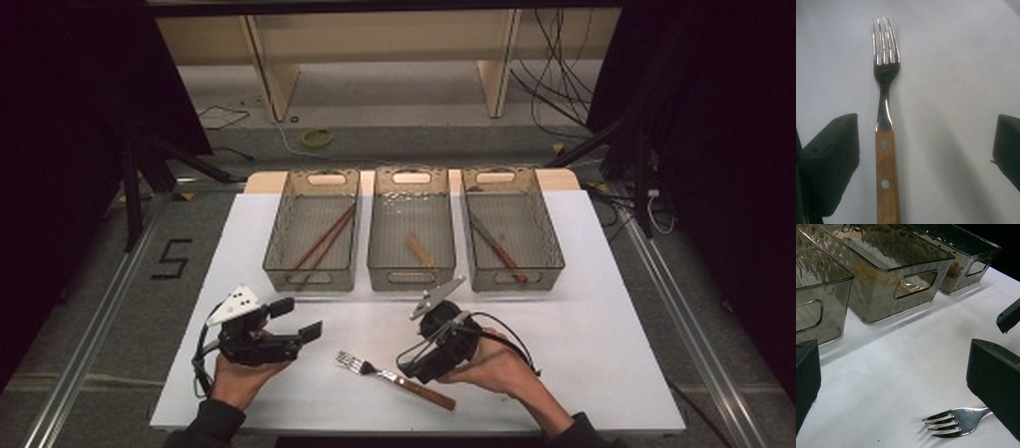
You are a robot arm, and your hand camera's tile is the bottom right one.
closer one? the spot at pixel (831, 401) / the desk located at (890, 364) the spot at pixel (831, 401)
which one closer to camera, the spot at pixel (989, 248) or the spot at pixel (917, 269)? the spot at pixel (917, 269)
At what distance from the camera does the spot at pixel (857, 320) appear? 255mm
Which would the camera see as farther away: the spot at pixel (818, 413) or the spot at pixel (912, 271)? the spot at pixel (912, 271)
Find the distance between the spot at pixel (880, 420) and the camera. 173mm
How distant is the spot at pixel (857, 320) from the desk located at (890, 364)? 76mm
